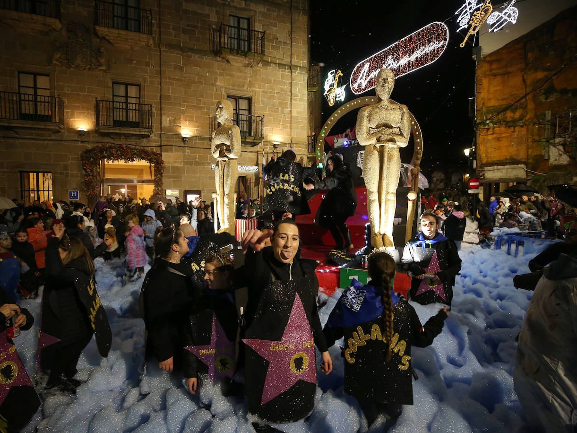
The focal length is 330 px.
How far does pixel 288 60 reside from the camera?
61.6 feet

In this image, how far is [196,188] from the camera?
16827mm

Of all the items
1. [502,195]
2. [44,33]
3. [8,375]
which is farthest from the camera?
[502,195]

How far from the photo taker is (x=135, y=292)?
5275 millimetres

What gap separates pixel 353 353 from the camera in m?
2.32

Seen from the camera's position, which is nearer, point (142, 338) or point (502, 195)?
point (142, 338)

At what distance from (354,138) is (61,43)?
46.4 feet

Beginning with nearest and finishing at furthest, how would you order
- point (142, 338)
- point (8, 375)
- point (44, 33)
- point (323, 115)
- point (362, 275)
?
1. point (8, 375)
2. point (142, 338)
3. point (362, 275)
4. point (44, 33)
5. point (323, 115)

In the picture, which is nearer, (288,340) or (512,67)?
(288,340)

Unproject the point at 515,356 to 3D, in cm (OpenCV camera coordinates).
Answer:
(155, 96, 229)

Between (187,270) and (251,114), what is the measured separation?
54.7 ft

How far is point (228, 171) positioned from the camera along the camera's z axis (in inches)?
255

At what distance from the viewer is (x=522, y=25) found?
17.3 m

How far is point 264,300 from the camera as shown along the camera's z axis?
7.24 feet

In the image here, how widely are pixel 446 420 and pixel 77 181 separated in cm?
1656

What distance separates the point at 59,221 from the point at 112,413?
6.82 ft

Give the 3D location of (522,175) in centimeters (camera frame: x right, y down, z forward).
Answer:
(1248, -222, 1795)

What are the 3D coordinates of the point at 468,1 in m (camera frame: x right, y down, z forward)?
(5.23, -6.28, 9.73)

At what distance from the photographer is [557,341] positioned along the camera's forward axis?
1.95m

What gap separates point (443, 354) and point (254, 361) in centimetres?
221

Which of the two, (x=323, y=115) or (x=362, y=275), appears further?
(x=323, y=115)

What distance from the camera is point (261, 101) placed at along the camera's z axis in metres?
18.3

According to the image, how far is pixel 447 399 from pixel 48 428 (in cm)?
314
